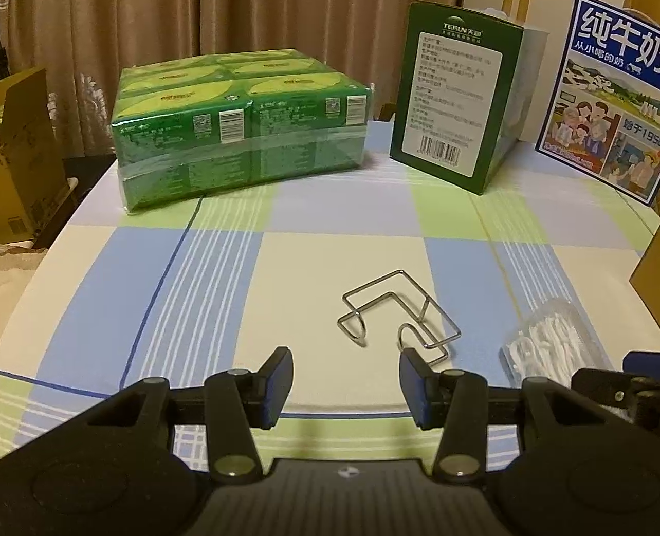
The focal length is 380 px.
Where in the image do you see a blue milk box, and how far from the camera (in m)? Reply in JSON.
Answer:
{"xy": [625, 95], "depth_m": 0.402}

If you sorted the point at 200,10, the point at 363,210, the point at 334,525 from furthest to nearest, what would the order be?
the point at 200,10, the point at 363,210, the point at 334,525

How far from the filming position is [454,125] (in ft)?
1.275

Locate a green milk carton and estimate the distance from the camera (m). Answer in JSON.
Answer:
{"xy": [453, 95], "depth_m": 0.370}

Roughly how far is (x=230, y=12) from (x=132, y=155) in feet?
3.441

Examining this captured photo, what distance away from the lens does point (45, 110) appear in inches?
30.08

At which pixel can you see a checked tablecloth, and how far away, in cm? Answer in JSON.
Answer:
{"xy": [337, 254], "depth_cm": 32.5}

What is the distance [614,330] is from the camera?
27.5cm

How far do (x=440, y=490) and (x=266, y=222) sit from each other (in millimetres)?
316

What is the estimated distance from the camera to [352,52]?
1.174 metres

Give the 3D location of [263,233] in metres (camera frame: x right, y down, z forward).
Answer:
(-0.059, -0.031, 0.338)

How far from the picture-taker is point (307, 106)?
35.4 cm

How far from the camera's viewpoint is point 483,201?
0.412 m

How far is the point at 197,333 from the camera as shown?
0.835 ft

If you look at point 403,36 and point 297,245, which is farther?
point 403,36

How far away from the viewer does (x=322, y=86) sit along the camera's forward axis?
37.0 centimetres

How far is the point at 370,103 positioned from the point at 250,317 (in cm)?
25.8

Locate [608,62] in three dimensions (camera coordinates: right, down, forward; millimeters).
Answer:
(407, -303, 393)

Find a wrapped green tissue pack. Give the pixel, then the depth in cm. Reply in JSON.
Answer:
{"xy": [240, 126], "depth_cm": 33.6}

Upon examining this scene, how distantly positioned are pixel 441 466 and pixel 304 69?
457mm

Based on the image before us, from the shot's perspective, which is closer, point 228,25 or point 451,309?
point 451,309
